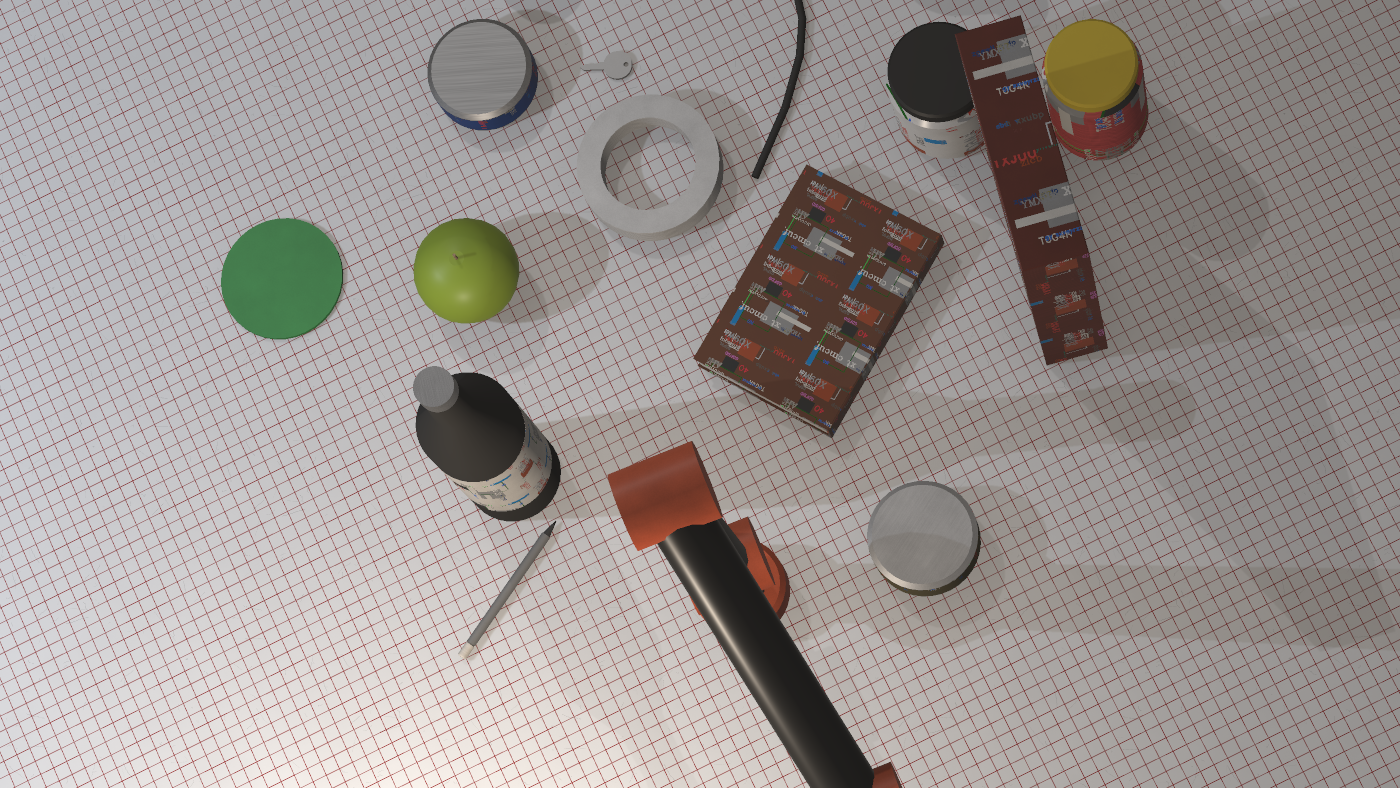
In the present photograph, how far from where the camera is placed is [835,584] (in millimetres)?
3105

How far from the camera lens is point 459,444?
116.01 inches

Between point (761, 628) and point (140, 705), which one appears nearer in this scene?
point (761, 628)

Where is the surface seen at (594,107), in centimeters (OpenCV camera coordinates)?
(-8.4, -22.9, 322.2)

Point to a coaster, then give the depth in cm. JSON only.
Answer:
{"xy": [282, 278], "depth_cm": 322.3}

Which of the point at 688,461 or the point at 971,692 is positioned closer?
the point at 688,461

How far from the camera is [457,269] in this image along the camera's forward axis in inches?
123.12

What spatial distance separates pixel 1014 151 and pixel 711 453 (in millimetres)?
413

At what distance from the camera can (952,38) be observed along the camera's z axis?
10.105ft

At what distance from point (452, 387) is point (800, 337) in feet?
1.194

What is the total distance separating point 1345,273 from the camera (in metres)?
3.103

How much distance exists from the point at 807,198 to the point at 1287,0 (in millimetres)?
407

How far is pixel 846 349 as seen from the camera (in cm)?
312.0

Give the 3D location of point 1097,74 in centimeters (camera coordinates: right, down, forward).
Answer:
(29.8, -24.0, 302.4)

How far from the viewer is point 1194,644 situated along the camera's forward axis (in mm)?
3054

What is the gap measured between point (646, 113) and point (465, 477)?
0.369 metres

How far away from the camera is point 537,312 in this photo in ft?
10.465
